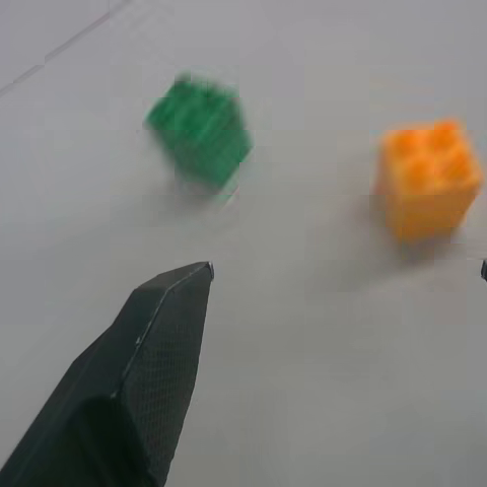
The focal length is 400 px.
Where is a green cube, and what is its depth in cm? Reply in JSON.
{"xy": [197, 121], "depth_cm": 17.0}
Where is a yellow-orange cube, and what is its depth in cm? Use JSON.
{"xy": [429, 178], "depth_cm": 15.1}
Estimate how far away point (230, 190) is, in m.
0.20
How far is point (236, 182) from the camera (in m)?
0.20
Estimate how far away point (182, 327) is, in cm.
7.9
